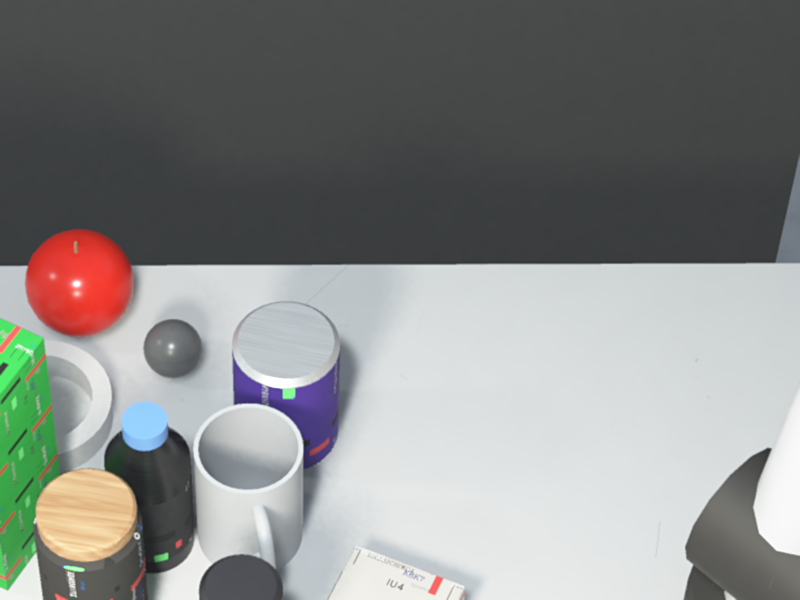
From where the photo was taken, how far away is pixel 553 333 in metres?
2.009

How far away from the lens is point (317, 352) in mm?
1854

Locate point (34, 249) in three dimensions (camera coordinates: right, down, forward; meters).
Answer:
(-0.325, -0.045, 2.420)

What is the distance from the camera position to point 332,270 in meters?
2.039

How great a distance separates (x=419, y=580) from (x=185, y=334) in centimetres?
25.7

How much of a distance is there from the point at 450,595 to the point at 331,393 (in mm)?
163

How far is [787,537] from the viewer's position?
1.733 meters

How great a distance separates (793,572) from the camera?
68.40 inches

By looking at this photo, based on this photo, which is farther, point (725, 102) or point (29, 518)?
point (725, 102)

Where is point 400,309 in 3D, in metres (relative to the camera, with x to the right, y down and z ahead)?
(0.000, 0.007, 2.019)

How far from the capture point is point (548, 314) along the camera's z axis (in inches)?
79.53

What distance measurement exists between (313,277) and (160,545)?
0.281 m

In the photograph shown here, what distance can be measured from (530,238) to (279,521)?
0.662 m

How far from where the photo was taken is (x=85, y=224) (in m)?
2.395

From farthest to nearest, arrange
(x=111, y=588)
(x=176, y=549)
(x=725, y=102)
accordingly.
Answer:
(x=725, y=102), (x=176, y=549), (x=111, y=588)

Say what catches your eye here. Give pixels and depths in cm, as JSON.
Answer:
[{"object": "can", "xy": [291, 370], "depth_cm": 184.4}, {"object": "jar", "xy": [90, 538], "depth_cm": 171.1}]

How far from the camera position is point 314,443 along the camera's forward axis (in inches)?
74.93

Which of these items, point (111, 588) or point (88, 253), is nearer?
point (111, 588)
